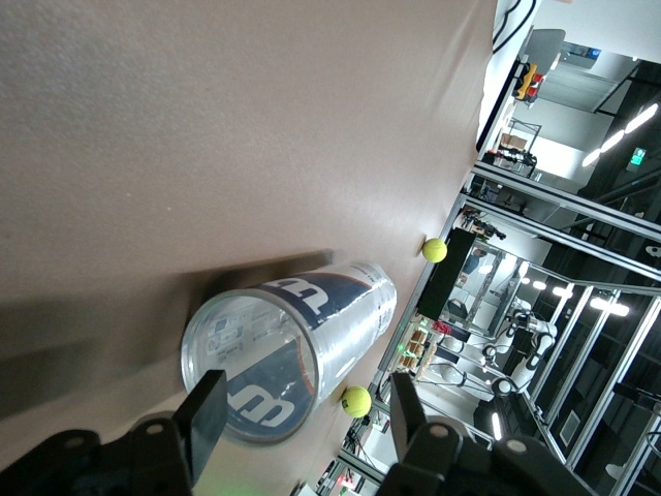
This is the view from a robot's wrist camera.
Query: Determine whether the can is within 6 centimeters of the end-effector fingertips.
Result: No
